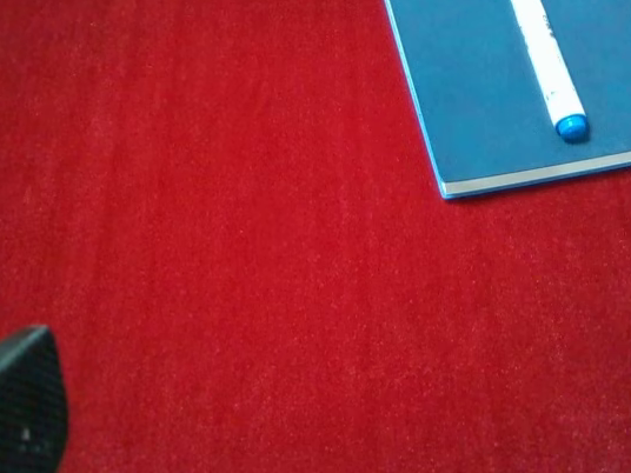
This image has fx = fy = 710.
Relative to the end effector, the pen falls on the right.
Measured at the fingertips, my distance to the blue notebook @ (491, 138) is 28.4 centimeters.
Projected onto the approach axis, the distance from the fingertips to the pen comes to 27.1 centimeters.
